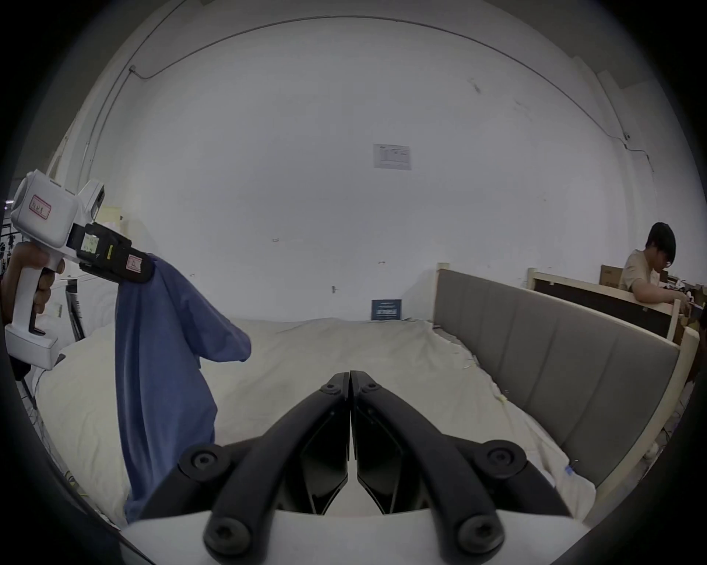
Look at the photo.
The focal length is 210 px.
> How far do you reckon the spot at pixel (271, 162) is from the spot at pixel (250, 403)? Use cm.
122.5
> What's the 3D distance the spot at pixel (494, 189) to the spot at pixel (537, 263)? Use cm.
67.6
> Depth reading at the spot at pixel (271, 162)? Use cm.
105.6
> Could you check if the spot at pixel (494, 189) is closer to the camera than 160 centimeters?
yes
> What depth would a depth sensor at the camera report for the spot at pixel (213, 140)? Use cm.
99.7
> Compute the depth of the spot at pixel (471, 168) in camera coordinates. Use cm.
109.0
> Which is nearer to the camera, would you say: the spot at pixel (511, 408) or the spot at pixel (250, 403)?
spot at pixel (511, 408)
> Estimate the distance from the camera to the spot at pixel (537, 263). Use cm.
120.5
